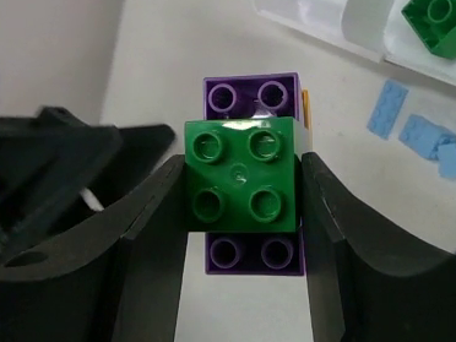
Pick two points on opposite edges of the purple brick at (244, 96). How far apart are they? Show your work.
Real size ≈ 3.1 cm
Edge pixels: (204, 96), (300, 96)
Apparent size = 300 − 204 = 96 px
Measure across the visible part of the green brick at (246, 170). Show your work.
Real size ≈ 3.1 cm
Edge pixels: (246, 120), (246, 232)
Apparent size = 232 − 120 = 112 px
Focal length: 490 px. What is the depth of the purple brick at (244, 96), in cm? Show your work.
Depth = focal length × real size ÷ apparent size = 490 × 3.1 ÷ 96 = 15.8 cm
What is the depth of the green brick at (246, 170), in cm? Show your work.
Depth = focal length × real size ÷ apparent size = 490 × 3.1 ÷ 112 = 13.6 cm
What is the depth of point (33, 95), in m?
0.712
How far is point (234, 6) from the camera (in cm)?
44.1
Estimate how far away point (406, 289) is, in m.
0.045
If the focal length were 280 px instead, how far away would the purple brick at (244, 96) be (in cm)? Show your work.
Depth = focal length × real size ÷ apparent size = 280 × 3.1 ÷ 96 = 9.0 cm
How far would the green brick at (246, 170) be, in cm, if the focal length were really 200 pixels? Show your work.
Depth = focal length × real size ÷ apparent size = 200 × 3.1 ÷ 112 = 5.5 cm
